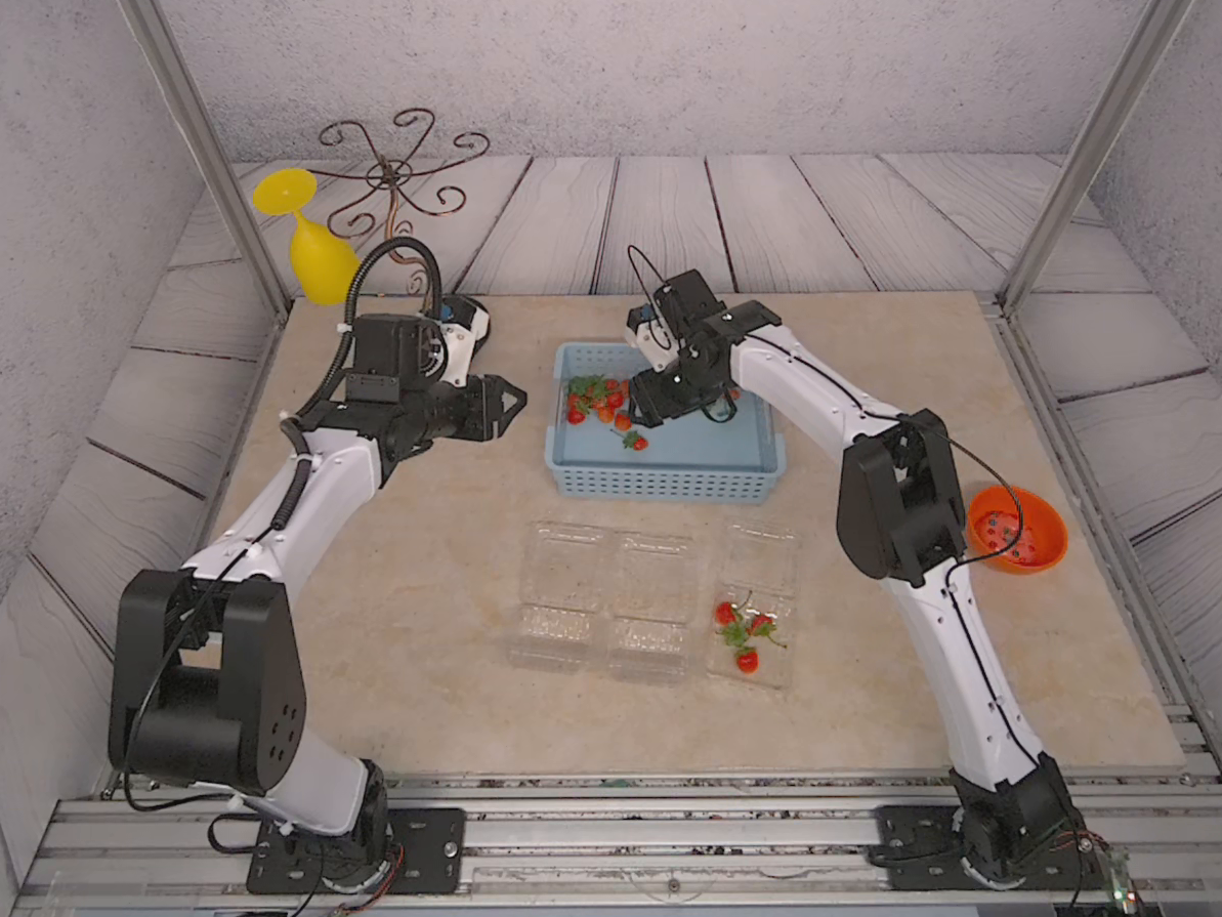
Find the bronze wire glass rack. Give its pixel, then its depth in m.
(393, 176), 0.939 m
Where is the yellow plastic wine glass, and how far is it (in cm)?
(317, 256), 95.4 cm
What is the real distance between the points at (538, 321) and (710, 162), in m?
0.360
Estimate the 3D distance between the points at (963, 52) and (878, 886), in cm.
93.2
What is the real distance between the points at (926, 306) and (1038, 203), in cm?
21.5
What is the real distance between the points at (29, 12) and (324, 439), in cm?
52.9
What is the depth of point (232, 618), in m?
0.443
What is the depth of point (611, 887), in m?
0.733
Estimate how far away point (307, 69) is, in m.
0.974
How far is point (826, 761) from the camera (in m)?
0.803
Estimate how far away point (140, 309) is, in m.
0.912
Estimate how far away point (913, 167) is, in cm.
109.0
